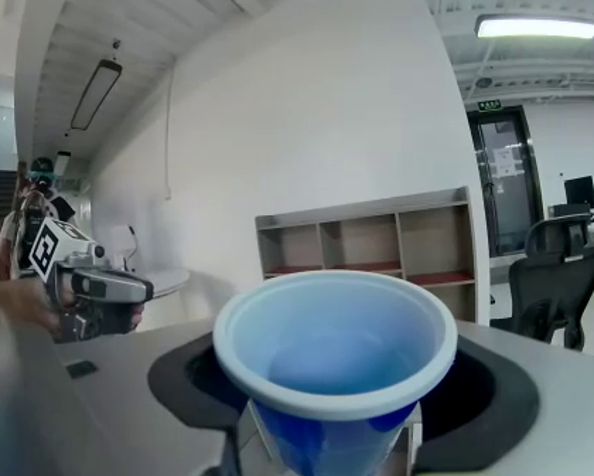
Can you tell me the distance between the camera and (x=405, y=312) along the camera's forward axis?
9.1 centimetres

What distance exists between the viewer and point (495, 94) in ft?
5.720

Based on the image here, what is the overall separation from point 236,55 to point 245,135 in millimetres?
632

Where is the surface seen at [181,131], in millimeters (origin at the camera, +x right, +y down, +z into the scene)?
(-915, -786, 1476)

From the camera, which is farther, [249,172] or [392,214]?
[249,172]

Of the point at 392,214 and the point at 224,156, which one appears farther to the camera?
the point at 224,156

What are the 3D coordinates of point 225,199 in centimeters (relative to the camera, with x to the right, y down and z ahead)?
(-43.3, -22.7, 127.3)

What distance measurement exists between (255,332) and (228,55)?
176.0 centimetres

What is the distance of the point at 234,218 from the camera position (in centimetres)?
125.4

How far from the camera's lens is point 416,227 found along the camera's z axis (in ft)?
2.520

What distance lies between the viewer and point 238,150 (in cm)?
118.9

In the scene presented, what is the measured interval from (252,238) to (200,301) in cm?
73.2

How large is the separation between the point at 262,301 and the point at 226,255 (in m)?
1.290

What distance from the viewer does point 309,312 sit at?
0.105 meters

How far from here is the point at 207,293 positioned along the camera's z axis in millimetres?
1474

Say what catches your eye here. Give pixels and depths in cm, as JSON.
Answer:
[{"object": "blue cup", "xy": [333, 346], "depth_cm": 10.9}]

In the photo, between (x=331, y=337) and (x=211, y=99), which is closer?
(x=331, y=337)

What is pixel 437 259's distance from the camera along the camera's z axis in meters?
0.741
